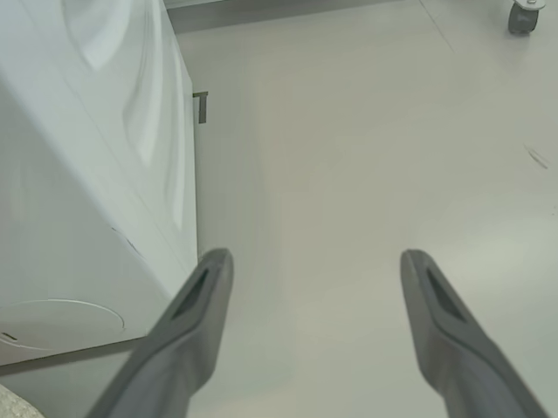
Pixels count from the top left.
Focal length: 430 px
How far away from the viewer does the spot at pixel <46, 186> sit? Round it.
About 27 cm
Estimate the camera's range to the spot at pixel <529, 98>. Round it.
About 64 cm
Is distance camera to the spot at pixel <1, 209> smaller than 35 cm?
Yes
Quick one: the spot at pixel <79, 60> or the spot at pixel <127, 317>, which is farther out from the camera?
The spot at pixel <127, 317>
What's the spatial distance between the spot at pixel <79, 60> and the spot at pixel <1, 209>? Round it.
About 11 cm
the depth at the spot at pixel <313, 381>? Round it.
About 41 cm
